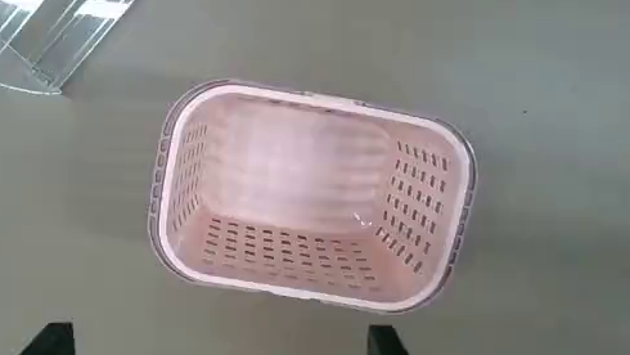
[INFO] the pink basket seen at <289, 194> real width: 0.198 m
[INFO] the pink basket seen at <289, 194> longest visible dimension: 0.295 m
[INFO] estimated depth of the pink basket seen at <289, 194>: 0.644 m
